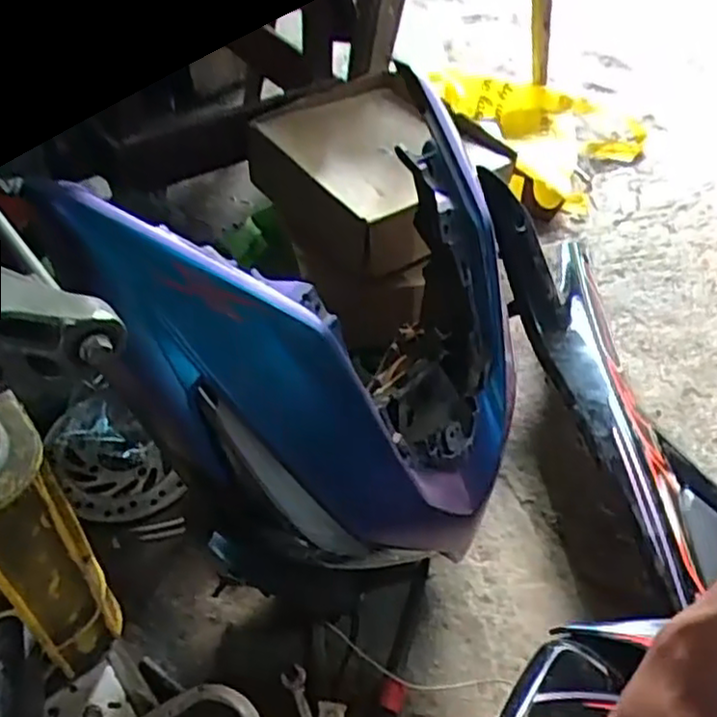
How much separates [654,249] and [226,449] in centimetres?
85.4

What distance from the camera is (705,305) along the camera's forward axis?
108.9 cm

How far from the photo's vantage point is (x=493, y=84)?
1.23m

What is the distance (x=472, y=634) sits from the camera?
734 mm

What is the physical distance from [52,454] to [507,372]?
0.51 metres

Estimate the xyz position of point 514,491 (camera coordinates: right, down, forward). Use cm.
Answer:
(18.4, 15.8, 85.5)

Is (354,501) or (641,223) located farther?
(641,223)

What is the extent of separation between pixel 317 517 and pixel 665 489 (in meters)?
0.39

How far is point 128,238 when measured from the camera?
1.630ft

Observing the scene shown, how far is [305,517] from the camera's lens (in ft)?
1.98

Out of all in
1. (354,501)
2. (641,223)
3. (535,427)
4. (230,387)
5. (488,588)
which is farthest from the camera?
(641,223)

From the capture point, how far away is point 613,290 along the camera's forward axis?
1.08m

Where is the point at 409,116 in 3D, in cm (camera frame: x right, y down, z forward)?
(6.7, -32.3, 96.4)

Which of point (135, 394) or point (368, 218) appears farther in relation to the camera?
point (368, 218)

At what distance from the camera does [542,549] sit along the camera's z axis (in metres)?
0.81

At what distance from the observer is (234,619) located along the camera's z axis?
714 mm

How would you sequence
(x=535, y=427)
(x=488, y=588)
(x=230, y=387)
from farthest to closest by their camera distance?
1. (x=535, y=427)
2. (x=488, y=588)
3. (x=230, y=387)

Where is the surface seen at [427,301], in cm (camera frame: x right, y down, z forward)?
(7.9, -6.5, 82.5)

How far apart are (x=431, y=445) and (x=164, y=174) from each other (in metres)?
0.50

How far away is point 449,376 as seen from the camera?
2.326 ft

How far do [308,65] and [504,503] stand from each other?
0.67 meters

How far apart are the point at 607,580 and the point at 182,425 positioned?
0.51 metres

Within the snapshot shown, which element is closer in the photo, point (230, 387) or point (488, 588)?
point (230, 387)
